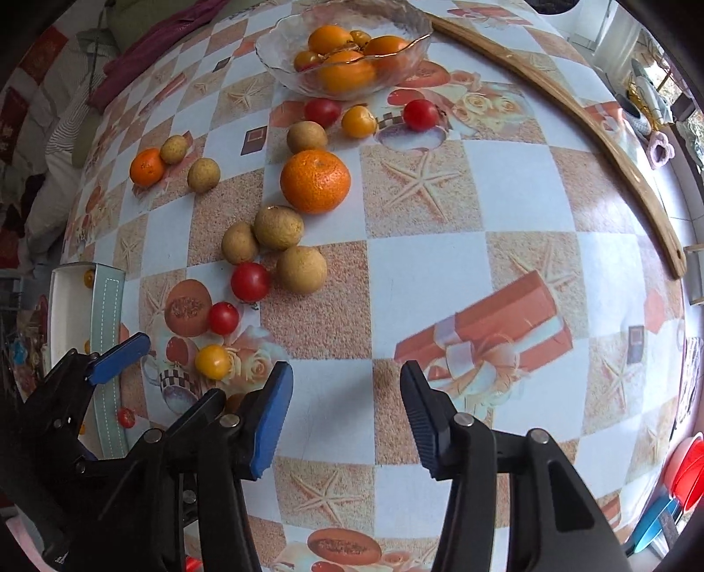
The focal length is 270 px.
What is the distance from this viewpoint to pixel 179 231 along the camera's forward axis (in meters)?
0.179

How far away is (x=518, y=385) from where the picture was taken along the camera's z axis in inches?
4.66

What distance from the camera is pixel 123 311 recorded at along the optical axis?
0.191m

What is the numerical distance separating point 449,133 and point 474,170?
0.101 ft

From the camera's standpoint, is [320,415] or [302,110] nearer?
[320,415]

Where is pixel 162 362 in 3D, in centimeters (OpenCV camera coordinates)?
(-14.3, 4.9, 17.3)

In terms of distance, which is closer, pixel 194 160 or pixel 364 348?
pixel 364 348

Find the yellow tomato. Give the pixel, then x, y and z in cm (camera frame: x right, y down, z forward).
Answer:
(212, 361), at (-7.8, 3.6, 14.2)

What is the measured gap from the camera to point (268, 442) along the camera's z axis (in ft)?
0.247

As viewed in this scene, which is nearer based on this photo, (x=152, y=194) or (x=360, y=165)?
(x=360, y=165)

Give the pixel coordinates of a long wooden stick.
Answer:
(597, 130)

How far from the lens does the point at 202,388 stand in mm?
162

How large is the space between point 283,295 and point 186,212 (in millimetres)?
114

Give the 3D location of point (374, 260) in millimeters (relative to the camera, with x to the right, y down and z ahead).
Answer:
(15, -21, 142)

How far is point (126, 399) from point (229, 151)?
24.7cm

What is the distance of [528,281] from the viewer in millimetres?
122

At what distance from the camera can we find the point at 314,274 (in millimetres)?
129

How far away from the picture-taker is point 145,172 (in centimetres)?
17.0

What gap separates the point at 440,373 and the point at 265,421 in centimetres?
9.0
